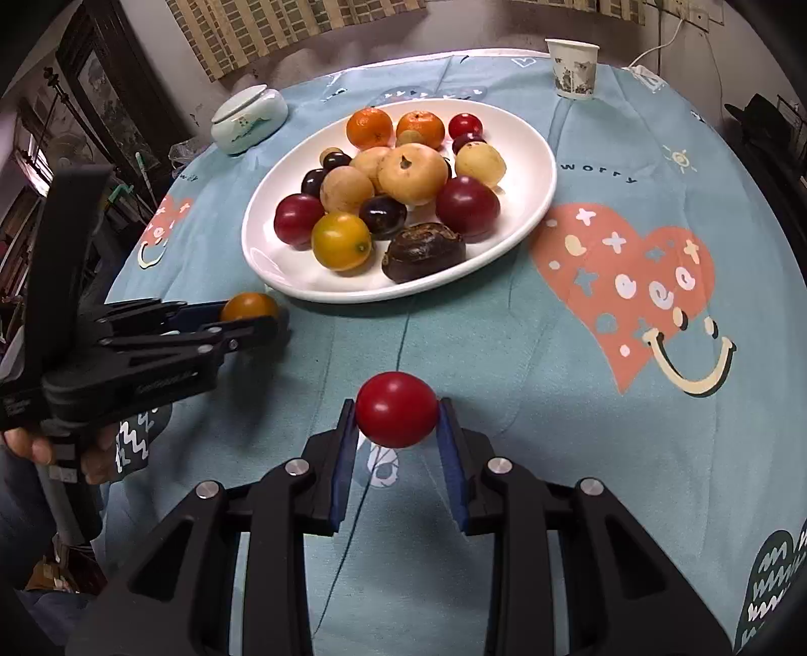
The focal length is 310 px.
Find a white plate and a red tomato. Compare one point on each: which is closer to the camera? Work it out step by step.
White plate: pixel (292, 272), depth ≈ 21.3 cm
Red tomato: pixel (396, 406), depth ≈ 10.6 cm
Comparison: 10.6 < 21.3
Answer: red tomato
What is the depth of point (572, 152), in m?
0.221
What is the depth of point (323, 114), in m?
0.375
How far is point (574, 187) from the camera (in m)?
0.201
